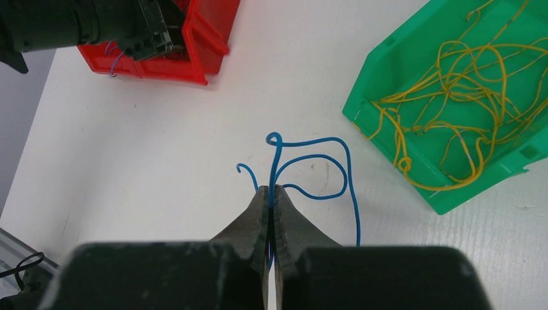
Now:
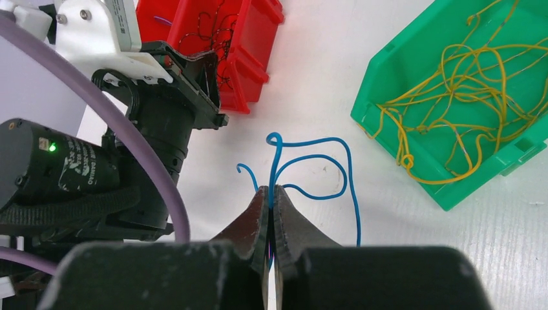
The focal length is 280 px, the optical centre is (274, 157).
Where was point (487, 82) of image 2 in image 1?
[482, 82]
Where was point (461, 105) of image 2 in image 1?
[455, 105]
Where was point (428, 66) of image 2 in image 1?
[423, 63]
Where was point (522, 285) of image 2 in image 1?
[510, 287]
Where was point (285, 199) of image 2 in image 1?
on the gripper
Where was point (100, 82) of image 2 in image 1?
moved
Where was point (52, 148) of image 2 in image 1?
moved
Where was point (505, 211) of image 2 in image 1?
[496, 214]
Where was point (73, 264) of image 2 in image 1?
on the gripper
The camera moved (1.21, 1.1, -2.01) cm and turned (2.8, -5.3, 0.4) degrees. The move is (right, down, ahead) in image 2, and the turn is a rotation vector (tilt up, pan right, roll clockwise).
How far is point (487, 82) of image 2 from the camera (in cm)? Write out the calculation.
Same point in image 1: (482, 82)
Lens distortion: small
Without the rotation = (482, 82) rotated by (-2.8, 5.3, -0.4) degrees = (522, 90)
Shift in x = 522 - 487 = 35 px
Pixels from centre = 522 - 274 = 248 px
Depth = (focal length × move right - pixels from centre × move ahead) / shift = (280 × 1.21 - 248 × (-2.01)) / 35 = (338.8 - (-498.48)) / 35 = 837.28 / 35 = 23.9 cm
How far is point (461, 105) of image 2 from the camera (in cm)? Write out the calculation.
Same point in image 1: (455, 105)
Lens distortion: small
Without the rotation = (455, 105) rotated by (-2.8, 5.3, -0.4) degrees = (492, 115)
Shift in x = 492 - 461 = 31 px
Pixels from centre = 492 - 274 = 218 px
Depth = (focal length × move right - pixels from centre × move ahead) / shift = (280 × 1.21 - 218 × (-2.01)) / 31 = (338.8 - (-438.18)) / 31 = 776.98 / 31 = 25.1 cm
